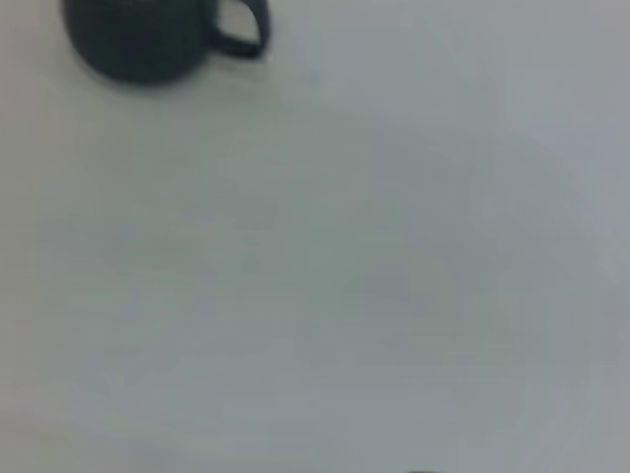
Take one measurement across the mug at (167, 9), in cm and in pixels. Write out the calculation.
Physical size ≈ 12.0 cm
Opposite edges: (63, 9), (267, 9)
Size in the image = 267 − 63 = 204 px
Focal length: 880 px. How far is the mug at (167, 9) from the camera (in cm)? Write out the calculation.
Distance = focal length × physical size / size in the image = 880 × 12.0 / 204 = 51.8 cm
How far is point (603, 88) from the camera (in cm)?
60.2
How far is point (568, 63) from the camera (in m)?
0.606
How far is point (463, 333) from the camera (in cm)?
52.3
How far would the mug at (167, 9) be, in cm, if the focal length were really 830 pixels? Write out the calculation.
Distance = focal length × physical size / size in the image = 830 × 12.0 / 204 = 48.8 cm
